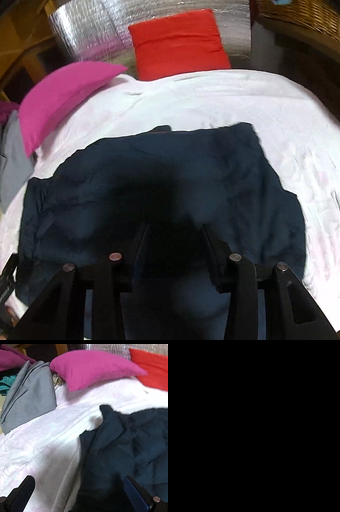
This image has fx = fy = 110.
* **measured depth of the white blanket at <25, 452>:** 10.3 in
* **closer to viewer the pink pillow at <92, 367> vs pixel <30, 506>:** Pixel <30, 506>
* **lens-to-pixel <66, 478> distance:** 6.6 in
